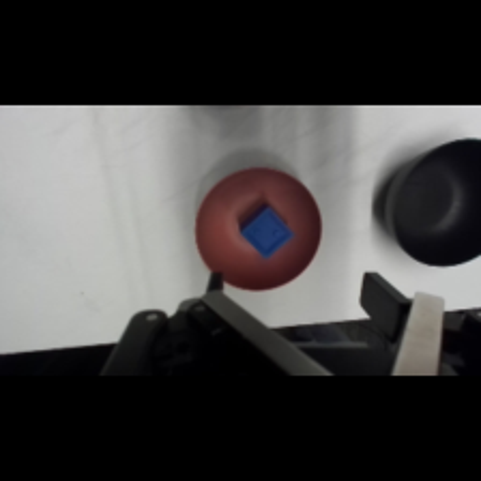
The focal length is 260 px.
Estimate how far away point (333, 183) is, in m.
0.402
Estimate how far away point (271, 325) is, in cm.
47.0
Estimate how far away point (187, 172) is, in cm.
38.9
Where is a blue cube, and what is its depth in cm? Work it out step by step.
Position in the image: (267, 230)
Edge pixels: (254, 217), (279, 246)
Size in pixels = sqrt((279 - 254)^2 + (246 - 217)^2) = 38 px
True size ≈ 5.8 cm
Depth = focal length * true size / size in pixels = 260 * 5.8 / 38 = 39.7 cm
